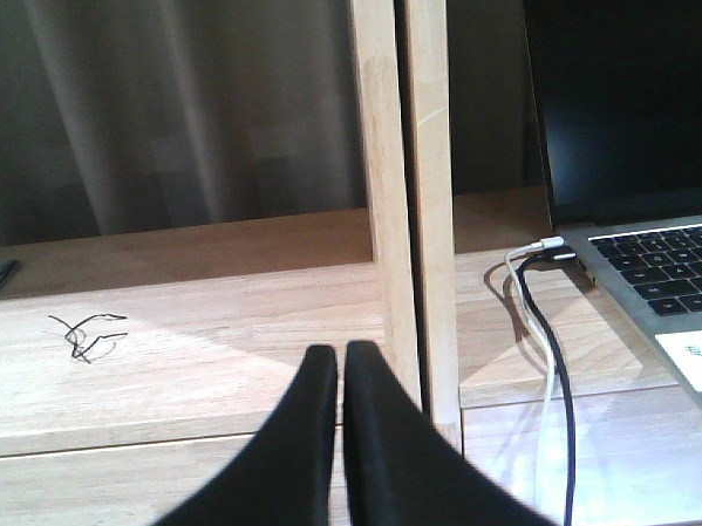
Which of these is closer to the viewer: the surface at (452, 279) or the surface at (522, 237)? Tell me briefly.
The surface at (452, 279), by the look of it.
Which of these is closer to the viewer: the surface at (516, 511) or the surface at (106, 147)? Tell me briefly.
The surface at (516, 511), by the look of it.
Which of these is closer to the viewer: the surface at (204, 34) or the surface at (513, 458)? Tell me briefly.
The surface at (513, 458), by the look of it.
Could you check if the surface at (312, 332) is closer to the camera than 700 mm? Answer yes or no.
yes
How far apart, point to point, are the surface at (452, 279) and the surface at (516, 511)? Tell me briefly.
Looks like 268 mm.
